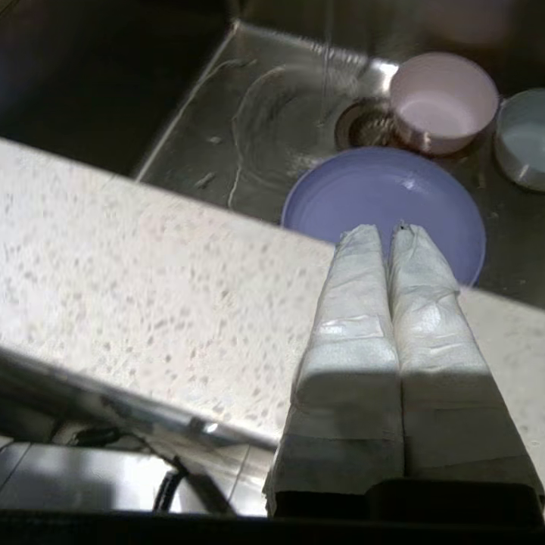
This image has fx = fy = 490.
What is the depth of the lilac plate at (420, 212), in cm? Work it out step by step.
Real size: about 19.5 cm
Endpoints: (302, 176), (485, 233)
Size in the image = sqrt((485 - 302)^2 + (233 - 176)^2) = 192 px
Depth = focal length * real size / size in the image = 490 * 19.5 / 192 = 49.8 cm
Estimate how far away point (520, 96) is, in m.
0.55
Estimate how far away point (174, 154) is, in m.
0.54
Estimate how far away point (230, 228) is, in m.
0.24
